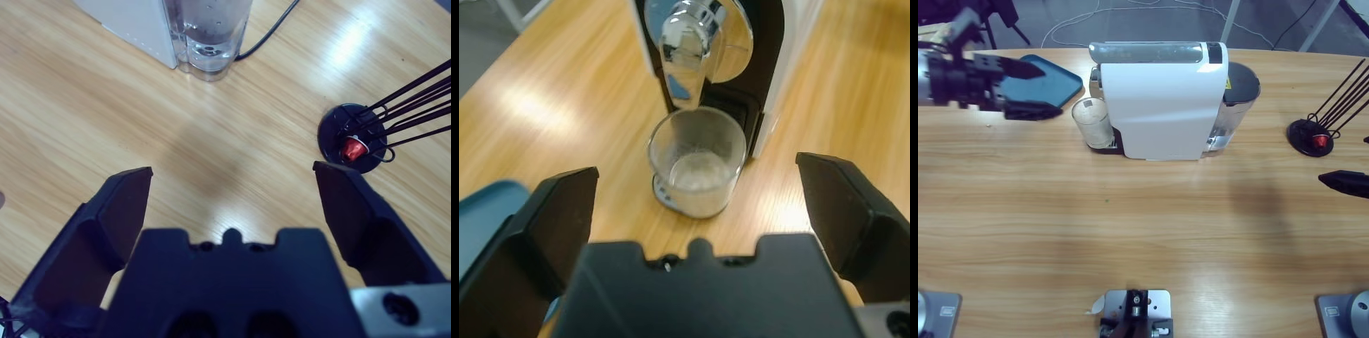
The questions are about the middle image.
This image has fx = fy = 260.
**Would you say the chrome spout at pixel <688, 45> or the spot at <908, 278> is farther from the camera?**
the chrome spout at pixel <688, 45>

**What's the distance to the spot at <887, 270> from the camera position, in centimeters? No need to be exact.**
7cm

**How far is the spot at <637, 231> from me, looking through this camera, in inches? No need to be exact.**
11in

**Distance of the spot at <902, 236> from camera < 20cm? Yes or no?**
yes

